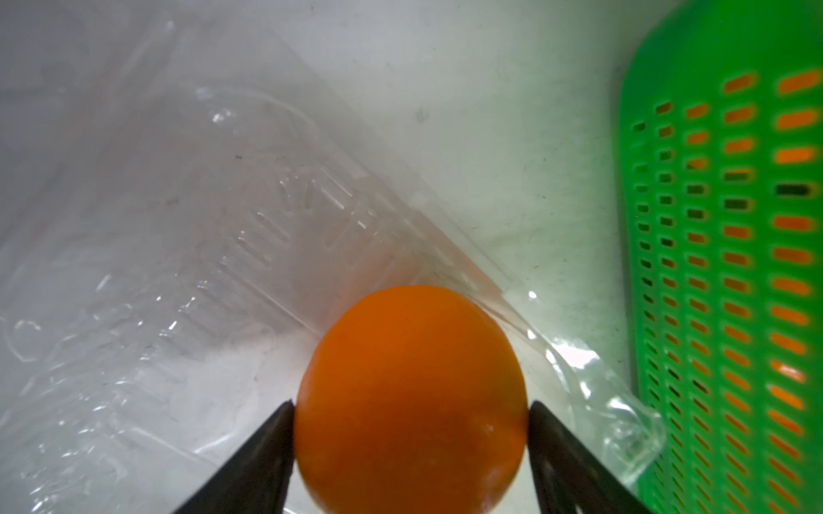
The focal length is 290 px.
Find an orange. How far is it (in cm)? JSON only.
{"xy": [413, 411], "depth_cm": 7.8}
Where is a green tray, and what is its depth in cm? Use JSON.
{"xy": [721, 108], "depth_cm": 7.8}
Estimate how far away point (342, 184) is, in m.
0.116
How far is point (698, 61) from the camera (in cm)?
8.3
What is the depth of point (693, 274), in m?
0.096
